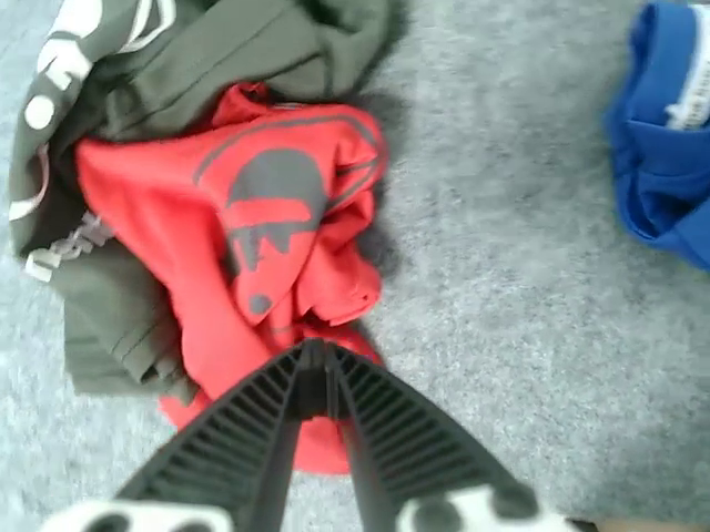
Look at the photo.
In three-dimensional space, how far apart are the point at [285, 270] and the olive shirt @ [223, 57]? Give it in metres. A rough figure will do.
I'd say 0.10 metres.

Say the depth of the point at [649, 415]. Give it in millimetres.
The camera is 225 millimetres from the point at [649, 415].

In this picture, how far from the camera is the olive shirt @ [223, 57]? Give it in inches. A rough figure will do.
The camera is 8 inches from the olive shirt @ [223, 57].

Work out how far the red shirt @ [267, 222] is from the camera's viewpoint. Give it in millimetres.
Maybe 190 millimetres.

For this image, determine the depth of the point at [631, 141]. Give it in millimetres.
I'd estimate 204 millimetres.

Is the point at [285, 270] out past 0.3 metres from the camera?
nope

